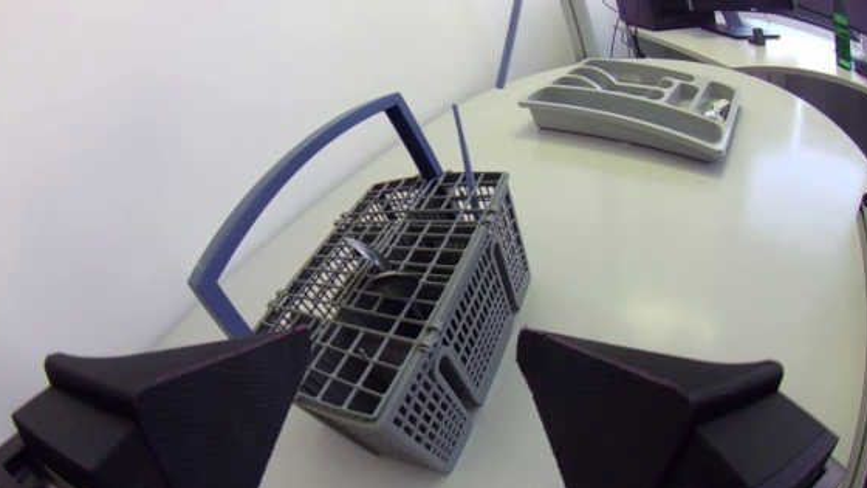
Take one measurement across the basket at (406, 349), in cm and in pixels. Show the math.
True size ≈ 17.5 cm
Opposite edges: (324, 240), (506, 340)
Apparent size = √((506 − 324)² + (340 − 240)²) = 208 px
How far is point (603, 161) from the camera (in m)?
0.43
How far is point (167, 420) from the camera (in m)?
0.04
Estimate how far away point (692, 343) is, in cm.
21.0
